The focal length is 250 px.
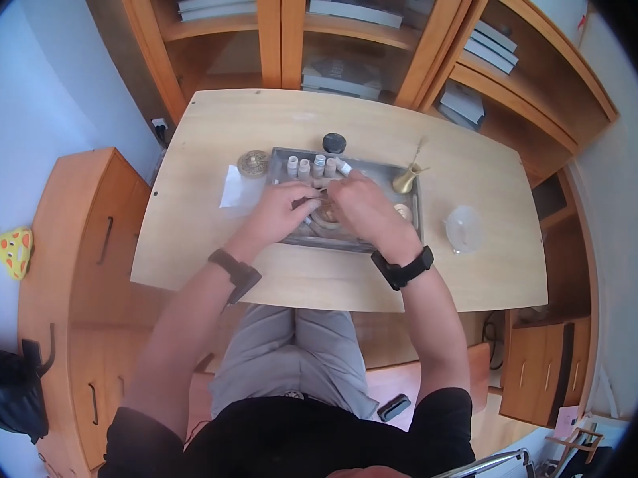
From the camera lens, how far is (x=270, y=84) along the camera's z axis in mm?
572

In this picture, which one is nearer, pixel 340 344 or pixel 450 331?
pixel 450 331

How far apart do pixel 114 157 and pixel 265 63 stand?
57.5cm

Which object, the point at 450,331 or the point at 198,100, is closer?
the point at 450,331

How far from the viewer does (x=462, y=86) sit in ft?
2.011

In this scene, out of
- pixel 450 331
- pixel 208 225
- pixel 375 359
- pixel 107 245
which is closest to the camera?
pixel 450 331

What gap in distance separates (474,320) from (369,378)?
92.0 centimetres

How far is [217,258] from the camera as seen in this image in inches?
13.30

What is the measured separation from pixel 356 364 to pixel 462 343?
31.8 cm

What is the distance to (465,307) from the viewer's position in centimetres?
42.2

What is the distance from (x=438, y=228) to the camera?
50.3 centimetres

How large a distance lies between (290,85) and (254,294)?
544 mm

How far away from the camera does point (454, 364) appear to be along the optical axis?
27.6 centimetres

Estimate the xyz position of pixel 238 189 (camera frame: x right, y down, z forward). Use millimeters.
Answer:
(-157, -99, 459)

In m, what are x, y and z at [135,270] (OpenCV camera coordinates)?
(-0.362, 0.061, 0.384)

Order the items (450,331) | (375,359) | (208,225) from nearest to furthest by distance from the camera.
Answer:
(450,331)
(208,225)
(375,359)

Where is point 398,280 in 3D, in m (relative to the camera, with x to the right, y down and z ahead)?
(0.113, 0.058, 0.331)

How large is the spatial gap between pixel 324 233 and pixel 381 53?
74.0cm

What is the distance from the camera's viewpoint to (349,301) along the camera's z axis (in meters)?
0.422

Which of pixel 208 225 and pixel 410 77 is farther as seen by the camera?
pixel 410 77

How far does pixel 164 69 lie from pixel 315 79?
1.550 ft

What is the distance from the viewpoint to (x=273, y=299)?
0.414m

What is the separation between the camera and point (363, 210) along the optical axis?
0.325 m
